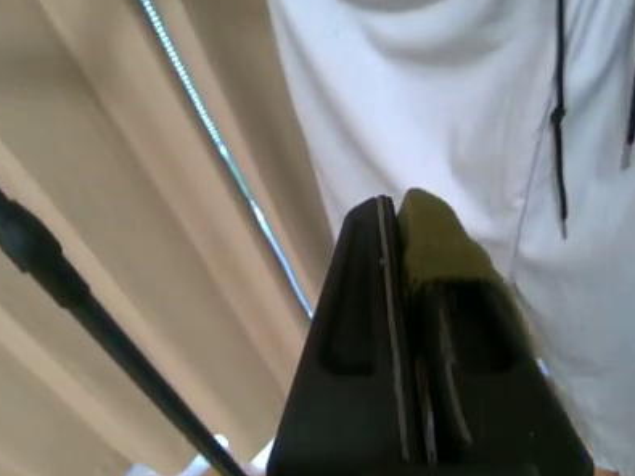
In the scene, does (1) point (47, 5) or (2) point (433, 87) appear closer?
(2) point (433, 87)

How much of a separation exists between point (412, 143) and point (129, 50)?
1.012 ft

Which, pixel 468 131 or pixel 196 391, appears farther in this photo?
pixel 196 391

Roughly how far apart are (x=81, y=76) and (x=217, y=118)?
0.480ft

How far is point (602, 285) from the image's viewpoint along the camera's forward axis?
373 mm

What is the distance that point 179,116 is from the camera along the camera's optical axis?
572mm

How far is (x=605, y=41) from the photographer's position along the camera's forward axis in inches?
11.11

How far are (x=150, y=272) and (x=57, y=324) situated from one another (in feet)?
0.635

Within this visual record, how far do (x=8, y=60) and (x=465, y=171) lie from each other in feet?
1.527

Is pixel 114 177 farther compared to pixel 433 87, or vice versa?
pixel 114 177

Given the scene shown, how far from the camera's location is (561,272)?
383mm

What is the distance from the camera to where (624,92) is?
29.5 centimetres

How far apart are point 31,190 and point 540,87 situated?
1.821ft

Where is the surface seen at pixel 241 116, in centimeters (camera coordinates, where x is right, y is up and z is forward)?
(-8.1, 13.0, 56.9)

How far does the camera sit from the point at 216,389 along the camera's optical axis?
910 millimetres

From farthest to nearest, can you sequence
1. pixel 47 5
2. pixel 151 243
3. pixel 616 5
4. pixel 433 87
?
pixel 151 243 → pixel 47 5 → pixel 433 87 → pixel 616 5

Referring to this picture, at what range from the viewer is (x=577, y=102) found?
31.1 centimetres

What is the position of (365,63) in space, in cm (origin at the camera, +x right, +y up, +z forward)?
(3.6, 12.9, 38.6)

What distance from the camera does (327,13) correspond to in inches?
14.69

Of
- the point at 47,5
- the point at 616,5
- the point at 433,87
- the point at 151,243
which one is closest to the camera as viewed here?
the point at 616,5

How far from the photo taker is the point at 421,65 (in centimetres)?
36.5

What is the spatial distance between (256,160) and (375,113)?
0.229 meters

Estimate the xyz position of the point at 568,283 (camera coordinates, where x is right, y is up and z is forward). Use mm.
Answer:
(193, -35, 389)
